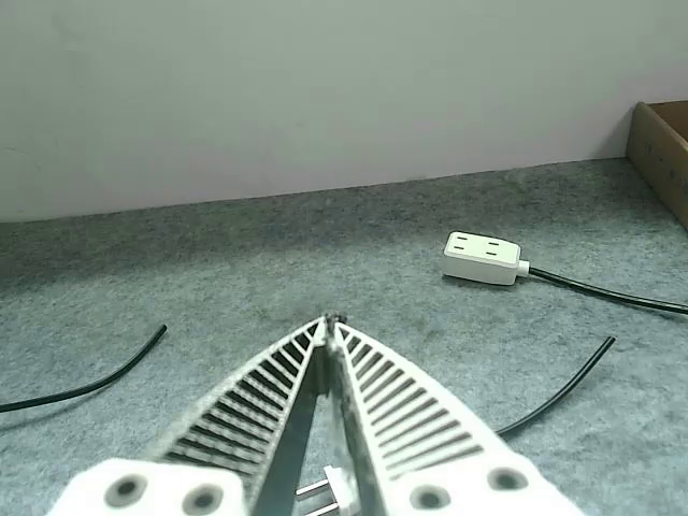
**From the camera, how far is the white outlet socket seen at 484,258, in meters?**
about 0.323 m

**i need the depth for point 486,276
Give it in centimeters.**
about 32.7 cm

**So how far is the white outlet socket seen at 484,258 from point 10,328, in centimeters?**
about 34.8 cm

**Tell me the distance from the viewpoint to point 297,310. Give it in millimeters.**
about 335 mm

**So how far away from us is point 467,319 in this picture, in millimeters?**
about 306 mm

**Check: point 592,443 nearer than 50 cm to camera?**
yes

